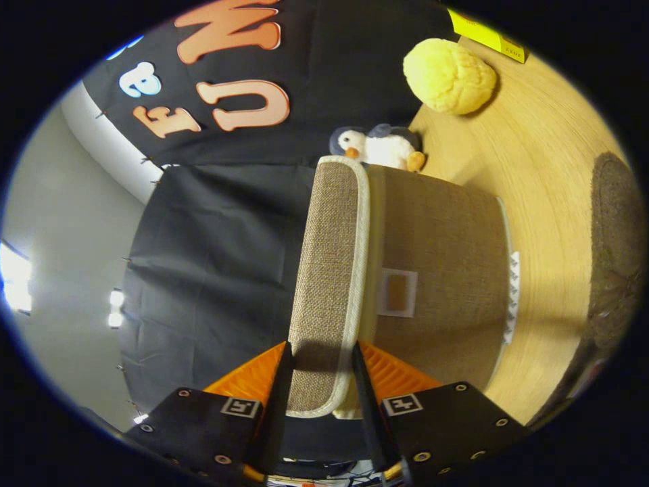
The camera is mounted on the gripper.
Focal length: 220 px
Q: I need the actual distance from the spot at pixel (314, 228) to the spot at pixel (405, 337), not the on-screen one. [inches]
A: 4.5 in
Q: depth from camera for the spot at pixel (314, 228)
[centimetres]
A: 14.5 cm
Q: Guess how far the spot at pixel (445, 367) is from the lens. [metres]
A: 0.140 m
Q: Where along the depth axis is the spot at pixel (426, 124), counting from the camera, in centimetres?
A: 40.1 cm
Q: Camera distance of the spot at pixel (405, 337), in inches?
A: 5.7 in
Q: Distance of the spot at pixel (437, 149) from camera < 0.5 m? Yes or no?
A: yes
